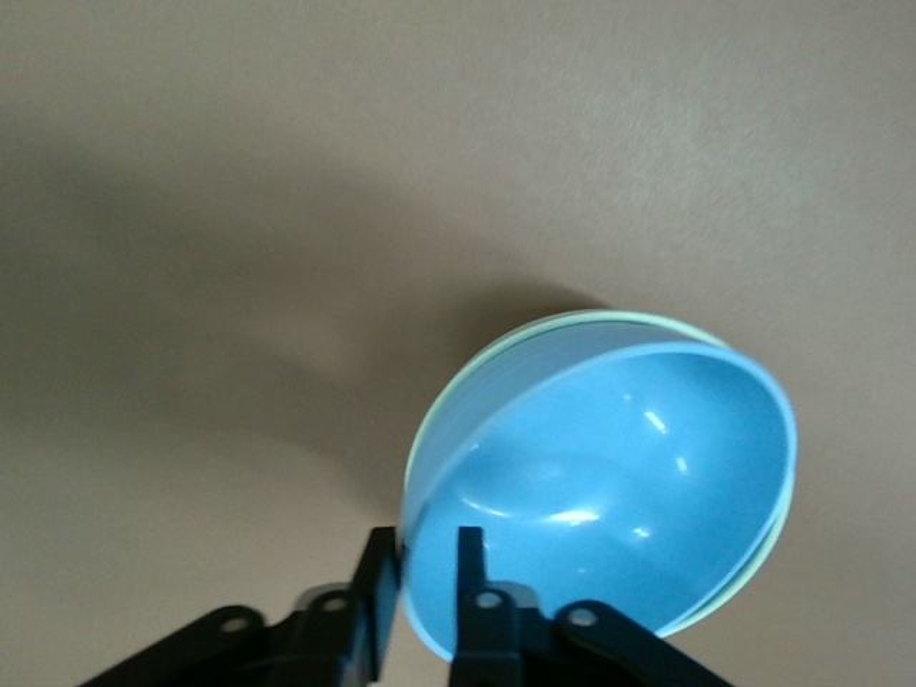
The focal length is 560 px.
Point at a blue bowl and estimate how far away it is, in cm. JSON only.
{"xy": [616, 447], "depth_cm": 21.3}
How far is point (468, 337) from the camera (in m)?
0.23
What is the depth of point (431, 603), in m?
0.17
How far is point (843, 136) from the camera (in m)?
0.21
